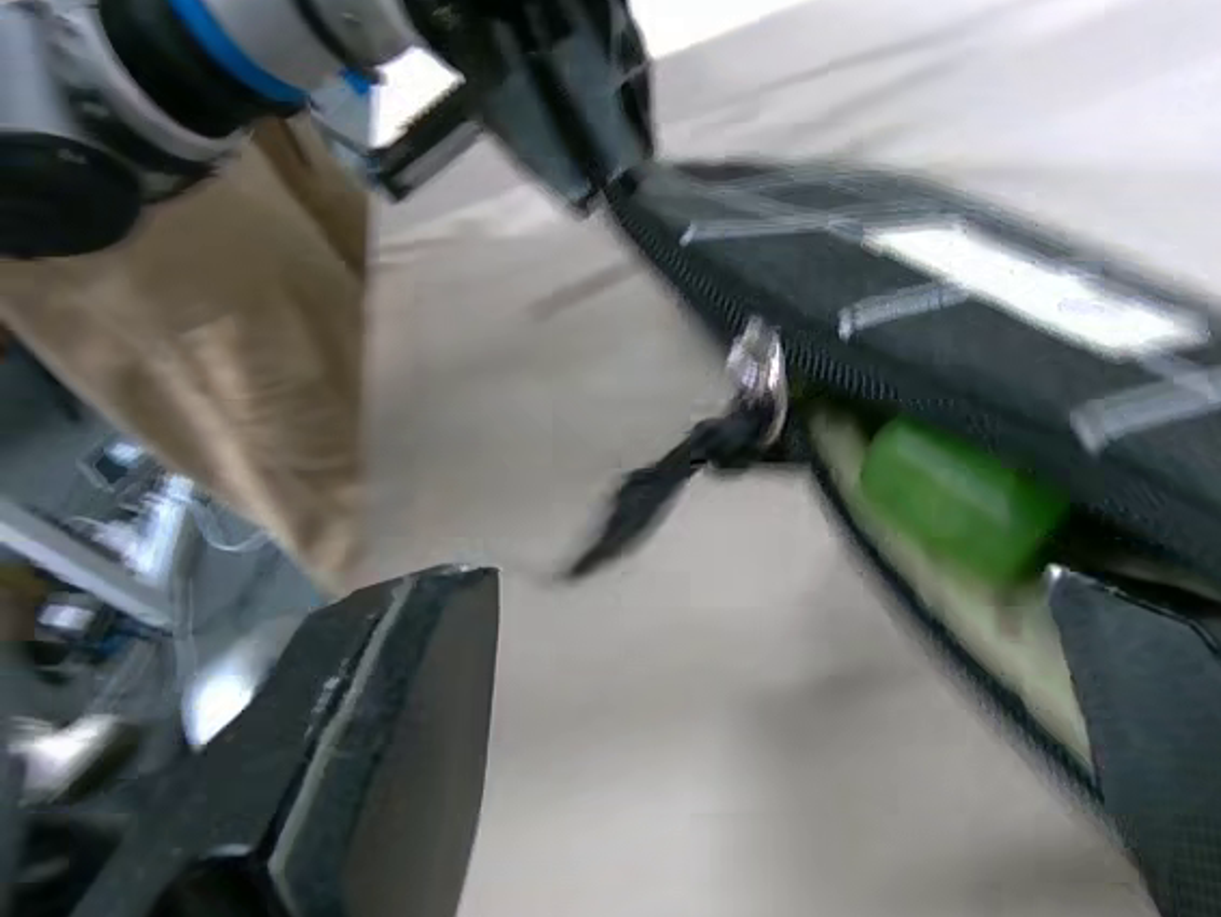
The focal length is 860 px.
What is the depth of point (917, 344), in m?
0.110
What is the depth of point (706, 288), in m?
0.132
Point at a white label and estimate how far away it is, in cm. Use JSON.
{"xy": [1075, 318], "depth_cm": 11.7}
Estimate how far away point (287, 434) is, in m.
0.686
